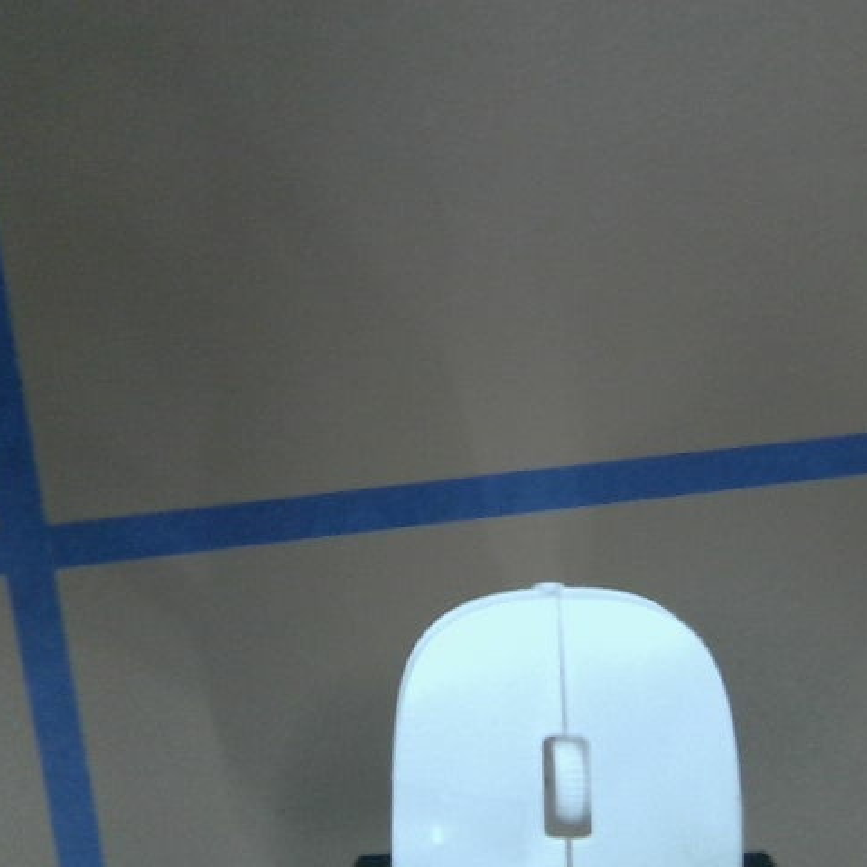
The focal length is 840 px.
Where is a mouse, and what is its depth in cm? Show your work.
Pixel: (564, 732)
Opposite edges: (394, 724), (732, 724)
Apparent span = 732 - 394 = 338 px
Actual span: about 5.5 cm
Distance = focal length * actual span / apparent span = 840 * 5.5 / 338 = 13.7 cm
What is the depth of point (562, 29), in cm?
17.2
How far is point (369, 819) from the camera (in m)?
0.19
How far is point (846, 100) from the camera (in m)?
0.18
